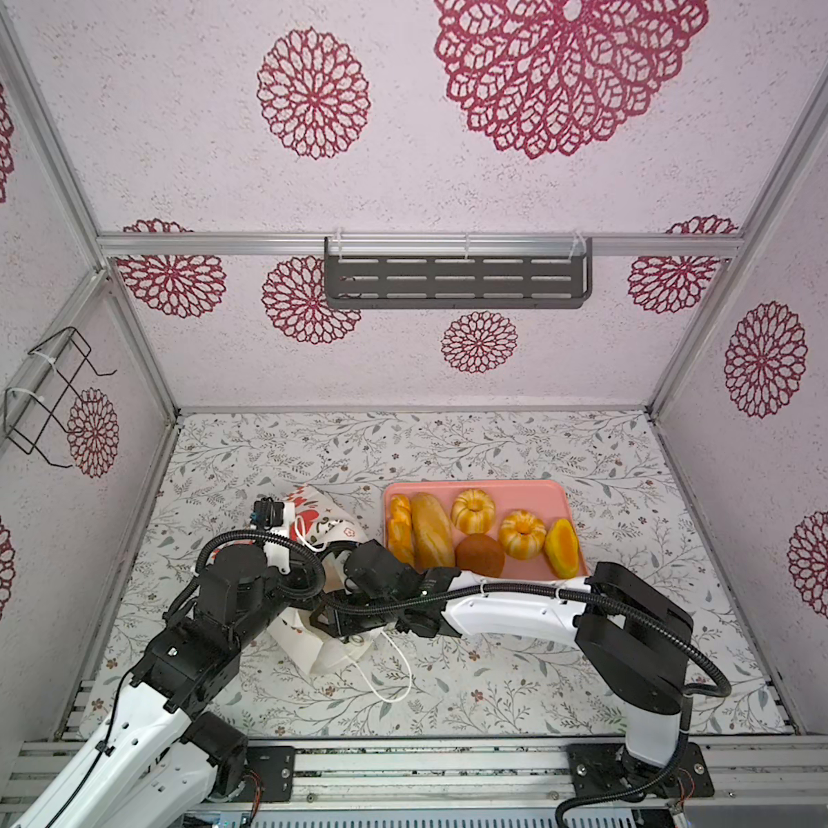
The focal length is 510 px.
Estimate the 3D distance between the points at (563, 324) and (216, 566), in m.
0.898
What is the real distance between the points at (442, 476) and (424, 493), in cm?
8.1
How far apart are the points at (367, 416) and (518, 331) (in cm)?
39.7
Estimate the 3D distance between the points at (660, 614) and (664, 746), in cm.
21.7
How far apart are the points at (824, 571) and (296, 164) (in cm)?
107.7
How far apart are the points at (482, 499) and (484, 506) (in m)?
0.018
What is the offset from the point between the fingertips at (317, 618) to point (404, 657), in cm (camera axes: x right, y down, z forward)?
14.2, 8.0, 4.1
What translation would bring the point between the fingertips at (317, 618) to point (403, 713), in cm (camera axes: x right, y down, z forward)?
13.8, 14.5, -1.6
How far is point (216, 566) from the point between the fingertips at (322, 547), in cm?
22.4
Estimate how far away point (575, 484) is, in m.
1.107
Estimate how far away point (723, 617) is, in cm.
91.5
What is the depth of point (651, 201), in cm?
90.7
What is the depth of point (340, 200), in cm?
90.2
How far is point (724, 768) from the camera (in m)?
0.773
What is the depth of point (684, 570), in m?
0.979
